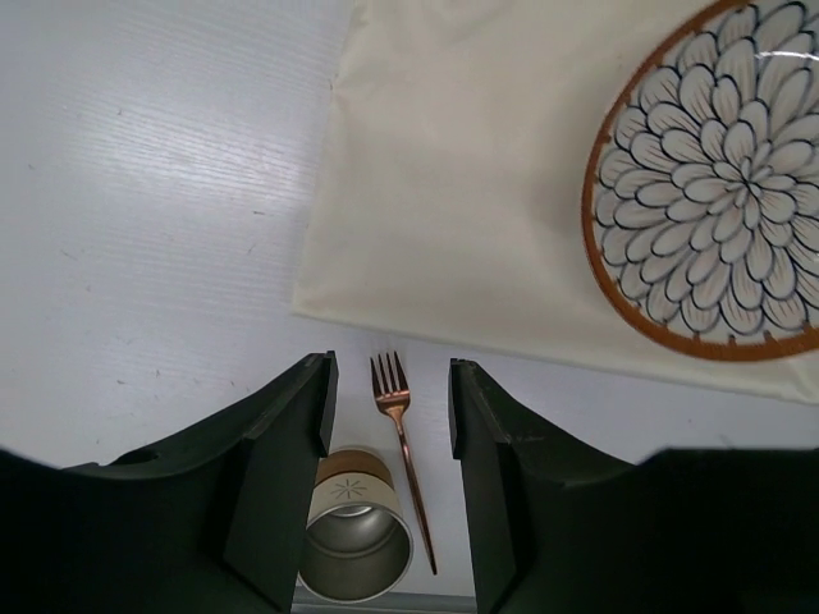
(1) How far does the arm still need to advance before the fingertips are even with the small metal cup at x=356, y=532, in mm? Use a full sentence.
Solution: The remaining forward travel before the fingers are even with the small metal cup at x=356, y=532 is 30 mm.
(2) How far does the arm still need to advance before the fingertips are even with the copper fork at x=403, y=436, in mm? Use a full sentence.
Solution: The remaining forward travel before the fingers are even with the copper fork at x=403, y=436 is 92 mm.
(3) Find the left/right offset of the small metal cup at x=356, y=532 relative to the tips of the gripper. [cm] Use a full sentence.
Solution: Seen from the wrist camera, the small metal cup at x=356, y=532 is offset from the fingertips by 3.5 cm left.
